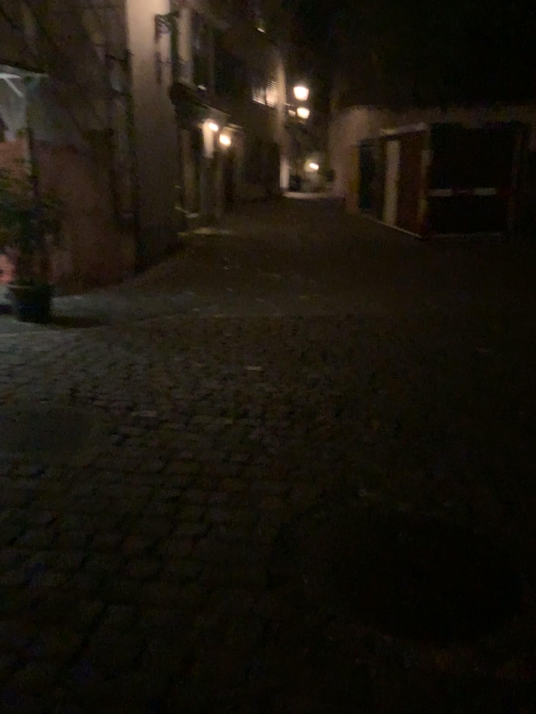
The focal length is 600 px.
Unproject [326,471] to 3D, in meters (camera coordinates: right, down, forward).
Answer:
(0.30, 0.62, 3.03)

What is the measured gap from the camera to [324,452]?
3.26m

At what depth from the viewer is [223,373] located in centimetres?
474

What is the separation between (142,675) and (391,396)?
283 centimetres

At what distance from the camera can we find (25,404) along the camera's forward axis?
13.0 ft

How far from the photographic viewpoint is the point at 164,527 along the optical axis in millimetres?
2518

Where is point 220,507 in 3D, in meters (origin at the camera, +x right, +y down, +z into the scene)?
(-0.21, 0.71, 2.67)

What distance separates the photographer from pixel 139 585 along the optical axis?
2.14 m

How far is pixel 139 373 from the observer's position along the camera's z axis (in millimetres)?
4727

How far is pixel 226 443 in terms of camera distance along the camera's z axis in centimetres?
335

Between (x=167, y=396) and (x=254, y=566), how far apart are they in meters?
2.08

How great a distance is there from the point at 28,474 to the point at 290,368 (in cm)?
243

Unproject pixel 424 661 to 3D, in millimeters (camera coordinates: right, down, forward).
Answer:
(475, 942, 1802)

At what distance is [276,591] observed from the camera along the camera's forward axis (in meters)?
2.12

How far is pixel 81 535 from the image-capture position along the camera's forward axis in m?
2.46
